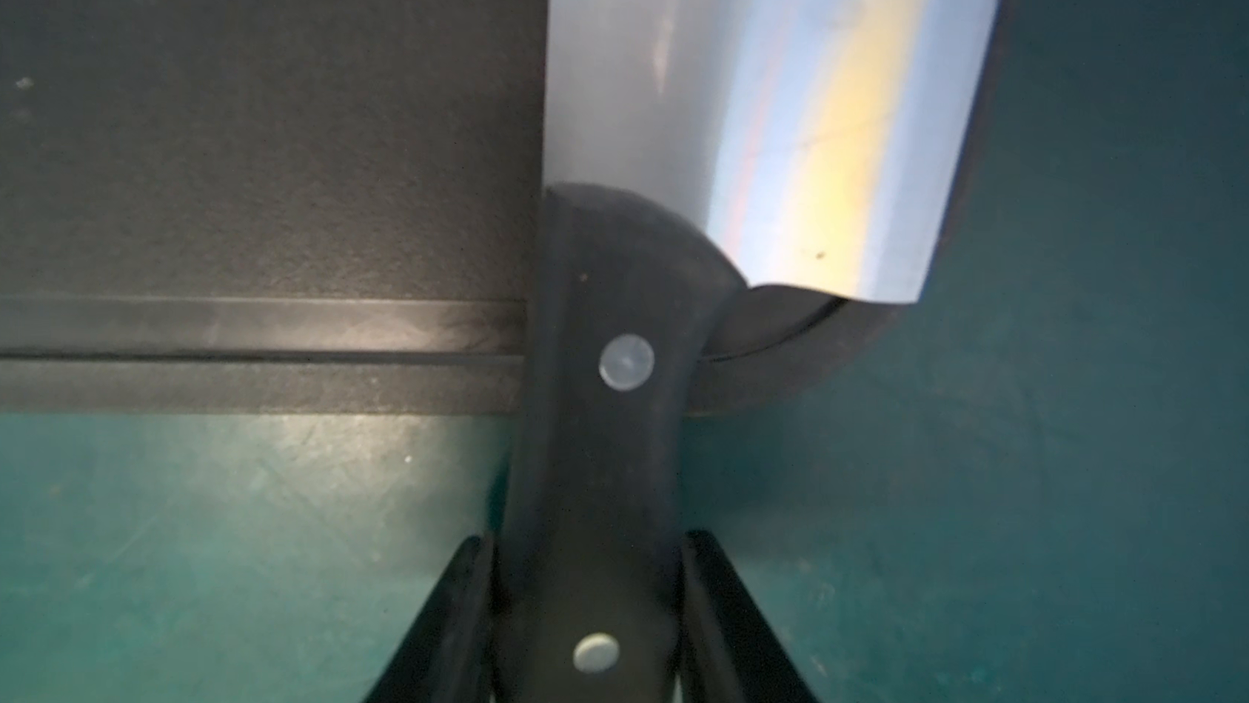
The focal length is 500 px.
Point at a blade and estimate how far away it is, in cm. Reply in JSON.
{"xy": [774, 3], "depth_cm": 6.7}
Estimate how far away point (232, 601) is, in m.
0.102
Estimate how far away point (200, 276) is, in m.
0.084
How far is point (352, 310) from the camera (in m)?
0.086
